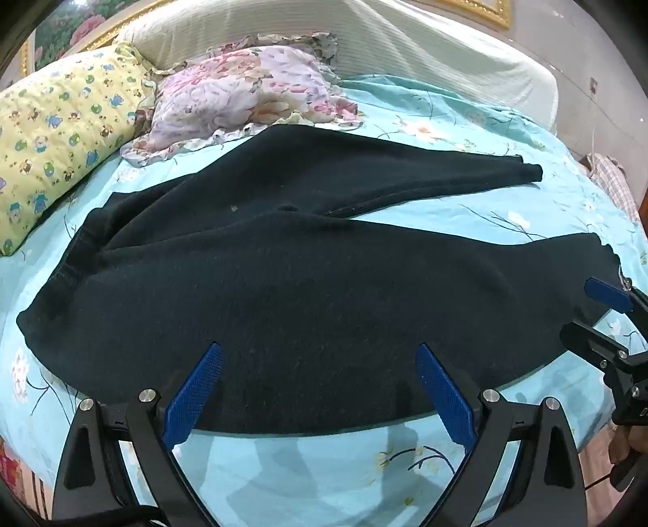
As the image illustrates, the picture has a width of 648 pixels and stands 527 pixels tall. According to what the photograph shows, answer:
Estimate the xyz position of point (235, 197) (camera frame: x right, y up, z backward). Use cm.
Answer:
(-8.1, 7.3, -22.7)

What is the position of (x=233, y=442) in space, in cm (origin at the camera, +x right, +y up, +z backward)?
(-4.6, -9.2, -10.6)

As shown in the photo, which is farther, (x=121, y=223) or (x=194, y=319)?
(x=121, y=223)

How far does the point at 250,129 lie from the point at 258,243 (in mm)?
298

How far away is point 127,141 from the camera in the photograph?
1.169 ft

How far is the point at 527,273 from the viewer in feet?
0.57

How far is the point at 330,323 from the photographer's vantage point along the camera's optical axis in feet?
0.49

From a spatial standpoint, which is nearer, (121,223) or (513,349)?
(513,349)

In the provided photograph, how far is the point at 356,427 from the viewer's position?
0.11m

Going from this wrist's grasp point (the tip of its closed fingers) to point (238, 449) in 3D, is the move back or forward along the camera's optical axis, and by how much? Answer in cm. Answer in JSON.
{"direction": "back", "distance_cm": 2.6}

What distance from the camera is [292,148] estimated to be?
0.834 feet

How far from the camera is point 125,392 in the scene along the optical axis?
0.11 meters

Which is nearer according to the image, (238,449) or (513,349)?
(238,449)

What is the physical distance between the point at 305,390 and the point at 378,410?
0.04 meters

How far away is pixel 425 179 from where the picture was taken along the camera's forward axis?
10.25 inches

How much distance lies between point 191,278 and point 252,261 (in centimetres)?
4.8

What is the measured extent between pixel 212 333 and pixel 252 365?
3.4cm

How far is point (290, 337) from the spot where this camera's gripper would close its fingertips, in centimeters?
2.2

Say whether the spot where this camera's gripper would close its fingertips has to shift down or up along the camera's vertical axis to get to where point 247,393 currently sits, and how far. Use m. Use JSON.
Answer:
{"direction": "down", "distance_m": 0.032}

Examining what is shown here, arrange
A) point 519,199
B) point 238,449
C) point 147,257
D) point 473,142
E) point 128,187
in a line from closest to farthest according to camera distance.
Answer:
point 238,449
point 147,257
point 519,199
point 128,187
point 473,142

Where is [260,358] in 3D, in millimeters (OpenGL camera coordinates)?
(-33, -50, -135)

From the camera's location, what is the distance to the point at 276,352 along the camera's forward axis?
13.8cm

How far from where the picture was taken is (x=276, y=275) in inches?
6.75

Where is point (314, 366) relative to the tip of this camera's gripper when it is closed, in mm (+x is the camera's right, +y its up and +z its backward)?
(-2, -18, -3)

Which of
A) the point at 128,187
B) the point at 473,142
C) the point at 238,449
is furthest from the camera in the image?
the point at 473,142

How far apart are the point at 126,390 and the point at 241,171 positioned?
21.9cm

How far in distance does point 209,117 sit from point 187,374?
1.468 feet
